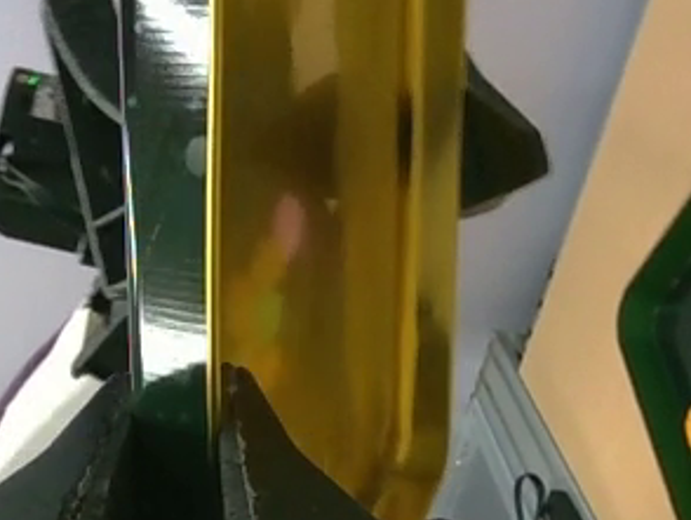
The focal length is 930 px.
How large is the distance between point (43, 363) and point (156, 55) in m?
0.40

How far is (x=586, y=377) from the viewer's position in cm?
70.6

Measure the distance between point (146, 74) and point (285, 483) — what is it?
0.05 meters

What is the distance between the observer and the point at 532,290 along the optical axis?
0.85 metres

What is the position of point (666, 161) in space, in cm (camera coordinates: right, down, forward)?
(20.8, -6.5, 64.4)

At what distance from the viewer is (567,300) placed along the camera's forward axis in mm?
756

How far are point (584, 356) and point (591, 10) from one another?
261 mm

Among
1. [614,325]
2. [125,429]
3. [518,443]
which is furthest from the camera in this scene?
[518,443]

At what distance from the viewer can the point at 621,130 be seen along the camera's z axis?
70.5cm

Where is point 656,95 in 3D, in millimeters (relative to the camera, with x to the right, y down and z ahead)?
(209, -112, 665)

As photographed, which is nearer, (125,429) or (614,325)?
(125,429)

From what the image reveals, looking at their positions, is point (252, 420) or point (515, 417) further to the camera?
point (515, 417)

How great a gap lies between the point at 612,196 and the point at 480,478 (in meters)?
0.30

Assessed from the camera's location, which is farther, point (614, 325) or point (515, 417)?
point (515, 417)

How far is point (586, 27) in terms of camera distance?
74.2 cm

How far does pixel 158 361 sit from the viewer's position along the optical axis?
0.12m

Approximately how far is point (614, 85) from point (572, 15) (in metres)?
0.07

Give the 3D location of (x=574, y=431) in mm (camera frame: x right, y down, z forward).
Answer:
(167, 127, 715)

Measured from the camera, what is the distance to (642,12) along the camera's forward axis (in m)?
0.74

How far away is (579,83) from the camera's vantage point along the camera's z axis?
2.506 feet

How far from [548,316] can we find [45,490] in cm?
71.7

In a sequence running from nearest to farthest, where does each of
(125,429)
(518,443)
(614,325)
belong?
(125,429)
(614,325)
(518,443)

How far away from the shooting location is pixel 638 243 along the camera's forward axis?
66.3cm
